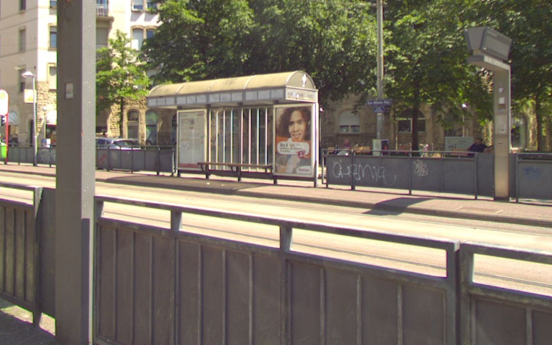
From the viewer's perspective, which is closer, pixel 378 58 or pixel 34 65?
pixel 378 58

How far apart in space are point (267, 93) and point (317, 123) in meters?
1.62

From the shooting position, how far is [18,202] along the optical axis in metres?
11.5

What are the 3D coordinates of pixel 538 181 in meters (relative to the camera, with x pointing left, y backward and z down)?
(-5.01, -10.66, 0.13)

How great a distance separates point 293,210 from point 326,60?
1400 cm

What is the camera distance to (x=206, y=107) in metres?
15.8

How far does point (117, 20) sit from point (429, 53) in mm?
30995

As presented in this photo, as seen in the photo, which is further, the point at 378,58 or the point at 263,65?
the point at 263,65

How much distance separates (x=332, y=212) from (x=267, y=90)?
366 centimetres

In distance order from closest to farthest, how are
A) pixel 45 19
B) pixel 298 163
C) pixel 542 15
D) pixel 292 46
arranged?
1. pixel 298 163
2. pixel 542 15
3. pixel 292 46
4. pixel 45 19

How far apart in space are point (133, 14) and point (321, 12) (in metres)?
26.6

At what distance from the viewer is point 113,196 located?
42.7ft

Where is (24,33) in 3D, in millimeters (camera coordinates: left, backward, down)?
(21723, -42546, -11575)

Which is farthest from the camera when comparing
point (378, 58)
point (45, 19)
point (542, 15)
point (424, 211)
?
point (45, 19)

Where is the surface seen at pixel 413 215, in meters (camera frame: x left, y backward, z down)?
(-2.46, -9.90, 0.75)

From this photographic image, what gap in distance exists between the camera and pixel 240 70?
25.7m

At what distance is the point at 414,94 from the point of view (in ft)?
84.4

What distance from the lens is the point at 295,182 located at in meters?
14.0

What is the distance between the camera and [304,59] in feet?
84.4

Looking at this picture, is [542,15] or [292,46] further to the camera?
[292,46]

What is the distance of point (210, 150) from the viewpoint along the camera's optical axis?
15.9m

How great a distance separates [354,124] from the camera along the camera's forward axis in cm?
4392

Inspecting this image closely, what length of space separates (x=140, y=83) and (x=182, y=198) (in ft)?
97.6
